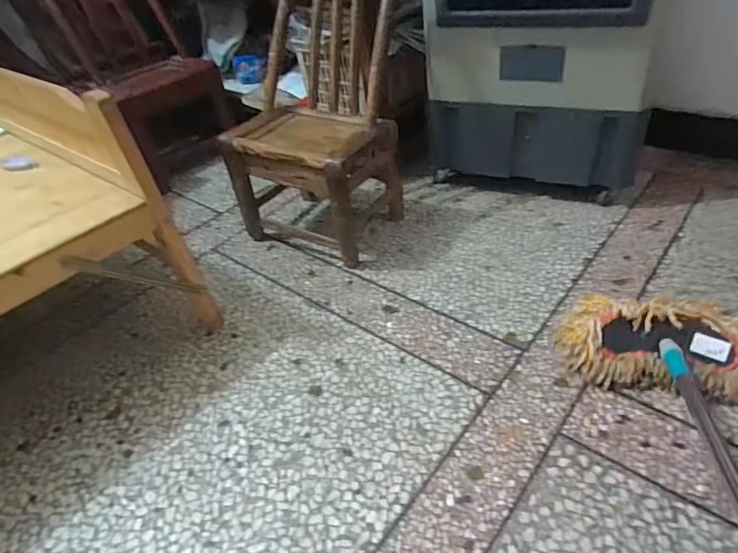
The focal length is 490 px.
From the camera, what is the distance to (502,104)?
1.273 metres

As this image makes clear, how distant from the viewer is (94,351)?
117.3 cm

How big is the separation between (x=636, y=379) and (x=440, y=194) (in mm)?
826

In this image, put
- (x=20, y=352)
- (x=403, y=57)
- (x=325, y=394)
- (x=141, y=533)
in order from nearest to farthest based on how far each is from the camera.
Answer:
(x=141, y=533) → (x=325, y=394) → (x=20, y=352) → (x=403, y=57)

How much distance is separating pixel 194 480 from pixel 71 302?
2.120ft

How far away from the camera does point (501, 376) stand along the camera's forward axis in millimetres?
944

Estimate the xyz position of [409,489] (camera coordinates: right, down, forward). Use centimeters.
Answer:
(6.7, 35.0, 78.8)

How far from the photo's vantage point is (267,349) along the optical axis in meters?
1.079

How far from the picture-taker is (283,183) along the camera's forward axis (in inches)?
51.36

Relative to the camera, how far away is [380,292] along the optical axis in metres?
1.180

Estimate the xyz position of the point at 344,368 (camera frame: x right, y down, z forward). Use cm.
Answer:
(-4.9, 19.1, 100.7)

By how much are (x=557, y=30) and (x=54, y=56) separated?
168.2 cm

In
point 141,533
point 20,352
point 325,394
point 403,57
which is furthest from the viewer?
point 403,57

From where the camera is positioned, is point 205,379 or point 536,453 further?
point 205,379

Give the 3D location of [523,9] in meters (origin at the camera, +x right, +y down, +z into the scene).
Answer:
(0.363, -0.625, 1.129)

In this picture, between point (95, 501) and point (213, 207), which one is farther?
point (213, 207)

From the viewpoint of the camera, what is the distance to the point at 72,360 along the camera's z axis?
115.8 cm

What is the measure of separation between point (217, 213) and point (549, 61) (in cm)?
107.2

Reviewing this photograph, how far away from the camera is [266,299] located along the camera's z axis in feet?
4.008

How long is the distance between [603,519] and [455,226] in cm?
82.8

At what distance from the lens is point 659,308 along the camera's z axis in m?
0.933

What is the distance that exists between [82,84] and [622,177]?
182.9 cm

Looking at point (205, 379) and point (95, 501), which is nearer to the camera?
point (95, 501)
